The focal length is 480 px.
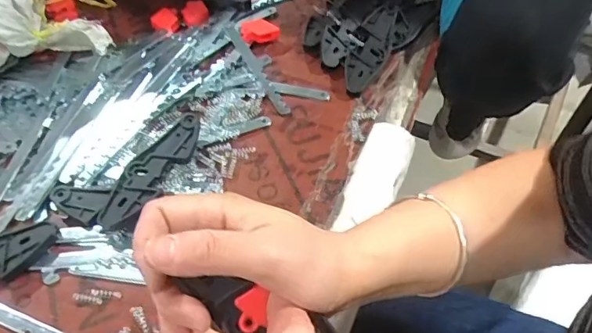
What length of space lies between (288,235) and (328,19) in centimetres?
36.8

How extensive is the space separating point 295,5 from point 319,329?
0.436m

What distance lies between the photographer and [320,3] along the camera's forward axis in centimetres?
58.8

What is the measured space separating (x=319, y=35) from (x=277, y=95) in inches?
3.80

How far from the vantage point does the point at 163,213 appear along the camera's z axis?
0.823 feet

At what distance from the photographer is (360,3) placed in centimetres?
56.9

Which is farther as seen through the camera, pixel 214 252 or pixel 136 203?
pixel 136 203

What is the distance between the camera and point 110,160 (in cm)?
44.1

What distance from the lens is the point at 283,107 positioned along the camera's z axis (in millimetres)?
491

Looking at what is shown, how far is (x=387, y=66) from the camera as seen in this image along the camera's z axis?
52.0 cm

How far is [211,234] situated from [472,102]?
0.449m

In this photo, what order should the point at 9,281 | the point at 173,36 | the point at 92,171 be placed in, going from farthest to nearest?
the point at 173,36, the point at 92,171, the point at 9,281

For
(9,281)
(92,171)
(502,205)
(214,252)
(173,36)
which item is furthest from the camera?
(173,36)

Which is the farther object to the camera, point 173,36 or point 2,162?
point 173,36

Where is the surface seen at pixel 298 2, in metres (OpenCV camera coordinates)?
(0.003, -0.204, 0.601)

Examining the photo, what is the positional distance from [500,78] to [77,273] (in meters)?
0.441

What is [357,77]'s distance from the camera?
0.503 metres

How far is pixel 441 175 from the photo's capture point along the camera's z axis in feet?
4.225

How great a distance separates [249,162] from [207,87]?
9.9 centimetres

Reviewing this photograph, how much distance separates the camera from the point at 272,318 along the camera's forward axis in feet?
0.792

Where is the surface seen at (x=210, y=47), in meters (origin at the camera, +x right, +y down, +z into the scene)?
(-0.095, -0.132, 0.534)

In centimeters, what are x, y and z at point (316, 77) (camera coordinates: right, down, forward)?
(2.2, -9.5, 51.9)

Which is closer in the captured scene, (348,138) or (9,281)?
(9,281)
